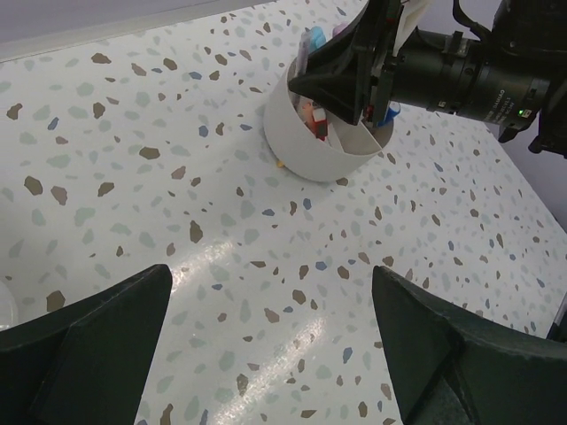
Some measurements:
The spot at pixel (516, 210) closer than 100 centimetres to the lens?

yes

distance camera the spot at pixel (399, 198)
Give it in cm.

52.4 centimetres

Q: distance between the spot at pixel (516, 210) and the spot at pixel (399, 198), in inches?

11.4 inches

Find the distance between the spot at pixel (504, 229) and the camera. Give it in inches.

24.1 inches

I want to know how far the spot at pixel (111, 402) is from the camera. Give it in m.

0.097 metres

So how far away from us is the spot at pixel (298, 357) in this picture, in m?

0.378 metres

